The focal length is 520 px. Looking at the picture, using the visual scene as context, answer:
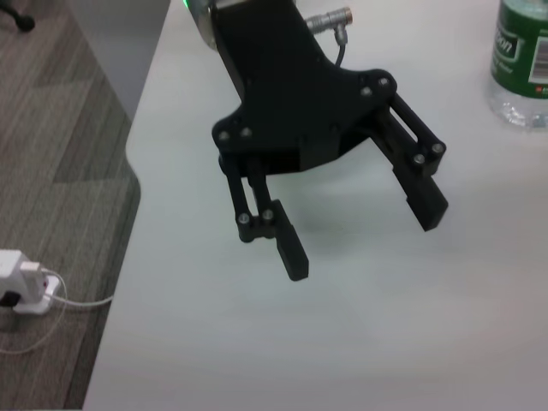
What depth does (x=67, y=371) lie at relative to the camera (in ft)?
3.714

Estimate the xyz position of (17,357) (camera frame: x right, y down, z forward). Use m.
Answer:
(-0.589, 0.339, 1.175)

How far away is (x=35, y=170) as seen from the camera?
1.508 m

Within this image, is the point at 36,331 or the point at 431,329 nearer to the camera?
the point at 431,329

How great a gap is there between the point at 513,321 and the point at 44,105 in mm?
1730

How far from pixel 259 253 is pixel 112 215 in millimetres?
1112

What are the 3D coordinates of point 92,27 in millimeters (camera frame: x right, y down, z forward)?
(-275, -263, 769)

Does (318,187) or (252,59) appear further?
(318,187)

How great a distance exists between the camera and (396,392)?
0.251m

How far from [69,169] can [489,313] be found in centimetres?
141.4

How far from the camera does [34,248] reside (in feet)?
4.373

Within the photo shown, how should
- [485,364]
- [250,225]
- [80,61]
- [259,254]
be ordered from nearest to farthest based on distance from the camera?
1. [250,225]
2. [485,364]
3. [259,254]
4. [80,61]

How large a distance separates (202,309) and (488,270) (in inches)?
6.30

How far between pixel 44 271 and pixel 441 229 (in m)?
1.172

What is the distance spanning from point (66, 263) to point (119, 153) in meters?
0.359

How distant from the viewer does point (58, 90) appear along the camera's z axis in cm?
173.7

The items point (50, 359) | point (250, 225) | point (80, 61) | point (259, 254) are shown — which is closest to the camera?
point (250, 225)

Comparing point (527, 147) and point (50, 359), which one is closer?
point (527, 147)

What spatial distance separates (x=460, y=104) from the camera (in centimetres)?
36.7

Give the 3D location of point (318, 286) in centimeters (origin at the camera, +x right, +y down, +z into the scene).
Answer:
(2.2, 4.5, 29.5)

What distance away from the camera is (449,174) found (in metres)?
0.330

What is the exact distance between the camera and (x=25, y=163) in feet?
5.041

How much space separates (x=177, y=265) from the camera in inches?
12.64
